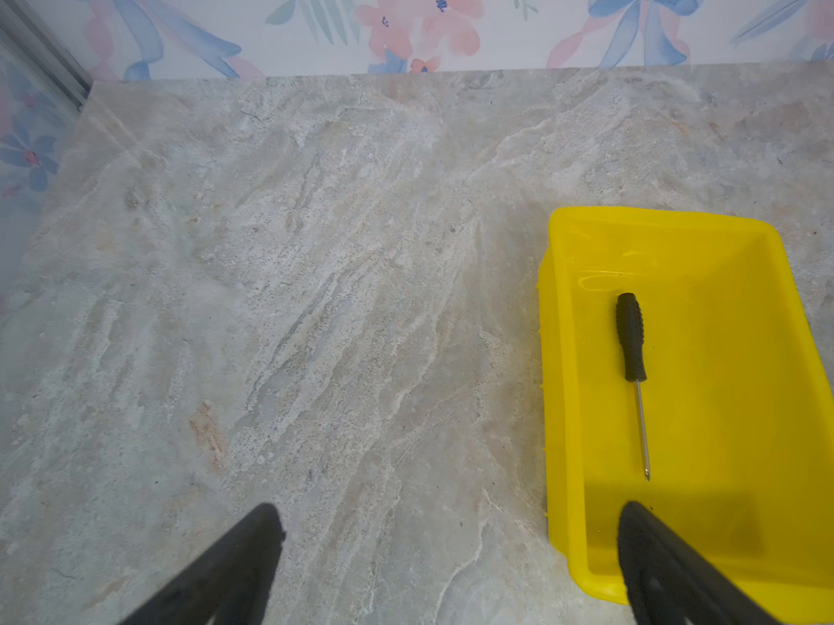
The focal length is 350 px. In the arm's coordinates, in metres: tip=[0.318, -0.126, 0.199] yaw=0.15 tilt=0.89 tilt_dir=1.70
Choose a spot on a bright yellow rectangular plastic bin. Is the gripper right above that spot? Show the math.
Bright yellow rectangular plastic bin: pixel (755, 487)
Going straight down, the gripper lands at: (442, 499)
Offset right in the image: about 0.236 m
Offset up in the image: about 0.005 m
Image right, in the arm's axes = (cos(yaw), sin(yaw)) = (cos(0.15), sin(0.15)) = (0.989, 0.149)
Image up, in the arm's axes = (-sin(yaw), cos(yaw)) = (-0.149, 0.989)
Move = offset right * image right + offset up * image up = 0.236 * (0.989, 0.149) + 0.005 * (-0.149, 0.989) = (0.233, 0.040) m
Target = tip + move = (0.318, -0.126) + (0.233, 0.040) = (0.551, -0.086) m
Length of the move = sqrt(0.233^2 + 0.040^2) = 0.236 m
Lined up (within 0.02 m)? 0.236 >= 0.02, so no
